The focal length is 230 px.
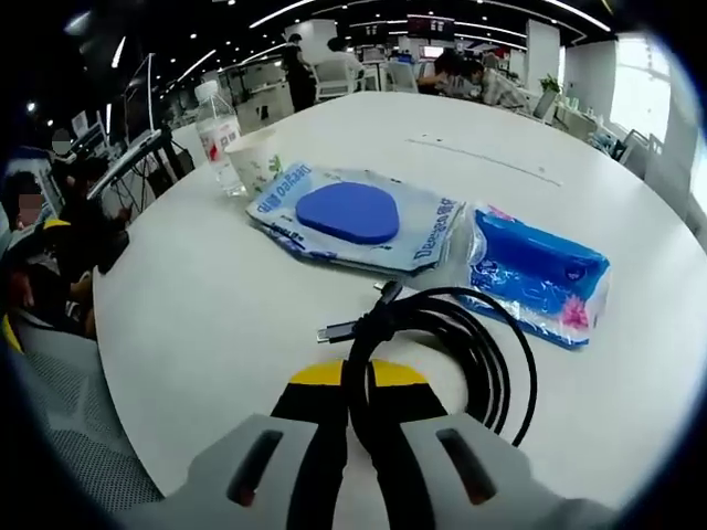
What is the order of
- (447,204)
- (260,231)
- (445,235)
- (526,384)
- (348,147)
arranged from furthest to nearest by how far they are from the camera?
(348,147) > (260,231) > (447,204) > (445,235) > (526,384)

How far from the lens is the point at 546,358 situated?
11.7cm

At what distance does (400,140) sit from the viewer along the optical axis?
37.6cm

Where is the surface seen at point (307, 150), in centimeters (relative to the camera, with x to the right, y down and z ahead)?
(-9.1, -19.9, 38.4)

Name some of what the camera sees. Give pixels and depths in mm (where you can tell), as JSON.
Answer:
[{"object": "blue tissue packet", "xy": [536, 276], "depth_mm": 147}, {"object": "white paper cup", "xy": [255, 172], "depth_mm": 247}, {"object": "round white table", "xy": [663, 276]}, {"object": "coiled black cable", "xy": [458, 342]}, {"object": "blue oval lid", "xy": [351, 215], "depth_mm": 217}, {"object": "red label", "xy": [215, 136], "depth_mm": 232}]

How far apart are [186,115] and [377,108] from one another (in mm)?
6082

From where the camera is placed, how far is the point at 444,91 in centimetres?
170.6

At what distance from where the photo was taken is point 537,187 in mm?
256

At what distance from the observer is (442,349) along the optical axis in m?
0.14

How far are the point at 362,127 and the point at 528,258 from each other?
0.43m

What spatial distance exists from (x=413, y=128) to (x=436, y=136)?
6.1cm

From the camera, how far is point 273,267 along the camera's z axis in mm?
202

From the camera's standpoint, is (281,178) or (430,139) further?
(430,139)

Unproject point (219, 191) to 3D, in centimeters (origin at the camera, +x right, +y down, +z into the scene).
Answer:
(-23.3, -11.6, 33.1)

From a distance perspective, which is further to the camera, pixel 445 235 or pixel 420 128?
pixel 420 128

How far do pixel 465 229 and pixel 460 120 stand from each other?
48.3 cm

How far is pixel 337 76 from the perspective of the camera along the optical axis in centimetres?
206.1

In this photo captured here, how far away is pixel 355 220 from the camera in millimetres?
213
